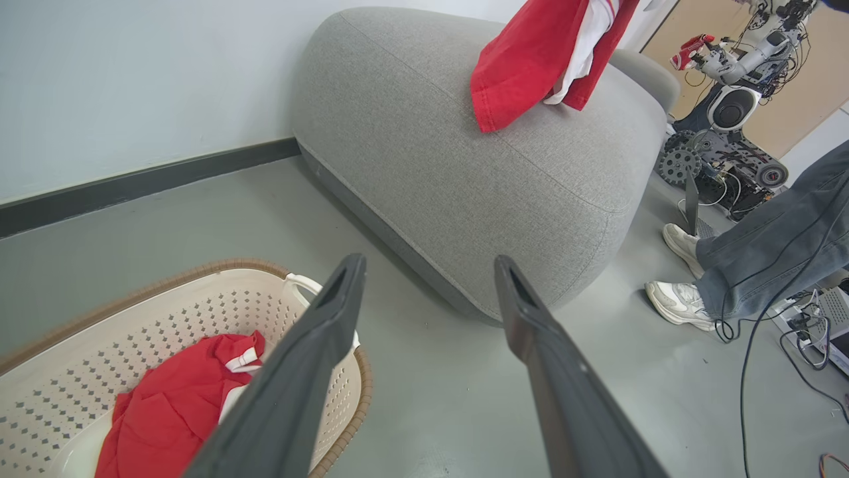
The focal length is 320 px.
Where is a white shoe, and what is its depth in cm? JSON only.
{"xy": [676, 297], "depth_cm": 82.3}
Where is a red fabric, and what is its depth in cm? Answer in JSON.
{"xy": [166, 413], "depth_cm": 31.5}
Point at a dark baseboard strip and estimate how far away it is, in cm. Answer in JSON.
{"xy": [142, 180], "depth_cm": 48.0}
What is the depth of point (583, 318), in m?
0.728
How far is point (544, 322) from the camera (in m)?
0.089
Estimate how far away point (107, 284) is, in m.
0.397
